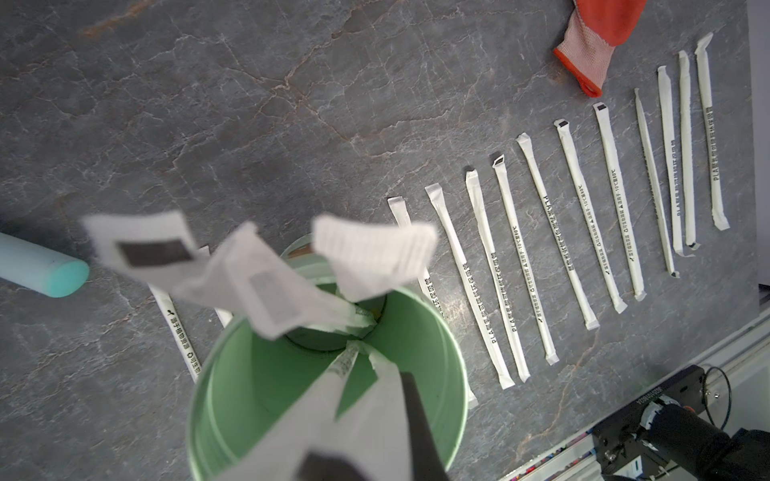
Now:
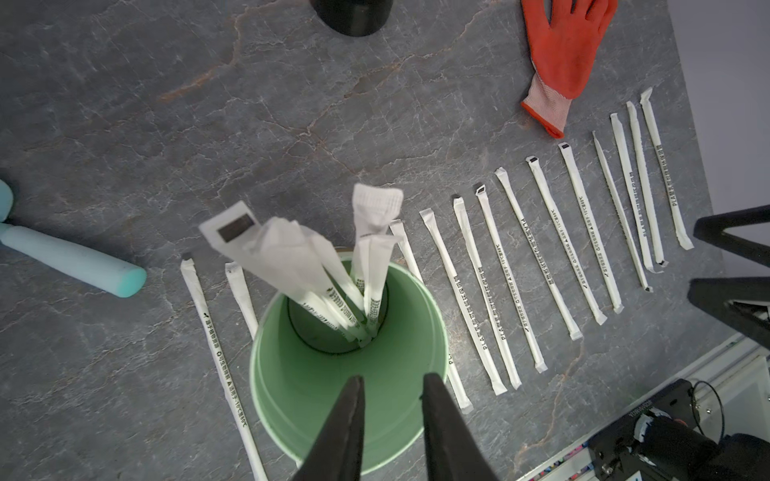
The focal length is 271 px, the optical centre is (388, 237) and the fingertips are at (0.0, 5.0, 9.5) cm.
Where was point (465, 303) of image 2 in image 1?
[474, 293]
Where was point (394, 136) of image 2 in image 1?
[395, 92]
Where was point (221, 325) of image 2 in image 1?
[190, 322]
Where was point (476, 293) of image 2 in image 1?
[486, 281]
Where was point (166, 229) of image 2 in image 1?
[111, 209]
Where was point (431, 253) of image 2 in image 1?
[438, 237]
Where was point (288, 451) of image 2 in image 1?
out of view
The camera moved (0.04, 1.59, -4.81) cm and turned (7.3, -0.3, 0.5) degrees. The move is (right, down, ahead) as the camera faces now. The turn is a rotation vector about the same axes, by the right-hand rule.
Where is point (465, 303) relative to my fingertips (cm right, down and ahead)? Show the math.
Same point in image 1: (474, 293)
Lens distortion: small
Corrected for the turn = (474, 293) rotated by (-7.3, 0.3, -0.5) degrees = (479, 330)
Disparity in y = 330 − 303 = 27 px
Pixels from centre = 330 − 237 = 93 px
Depth = (focal length × move down − pixels from centre × move ahead) / disparity = (271 × 1.59 − 93 × (-4.81)) / 27 = (430.89 − (-447.33)) / 27 = 878.22 / 27 = 32.5 cm
Right of the camera ≈ 9.2 cm
Down from the camera ≈ 7.4 cm
From the fingertips = (right, down, depth) − fingertips = (9.2, 7.4, 32.5) − (0.0, 5.0, 9.5) = (9.2, 2.4, 23.0) cm
Between the fingers? no
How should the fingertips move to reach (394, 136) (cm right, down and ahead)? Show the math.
Same point in image 1: (395, 92)
Lens distortion: small
Corrected for the turn = (395, 92) rotated by (-7.3, 0.3, -0.5) degrees = (395, 134)
Disparity in y = 134 − 136 = -2 px, too small to triangulate
Depth ≈ 30.9 cm
Right of the camera ≈ 0.7 cm
Down from the camera ≈ -10.7 cm
From the fingertips = (right, down, depth) − fingertips = (0.7, -10.7, 30.9) − (0.0, 5.0, 9.5) = (0.7, -15.7, 21.4) cm
Between the fingers? no
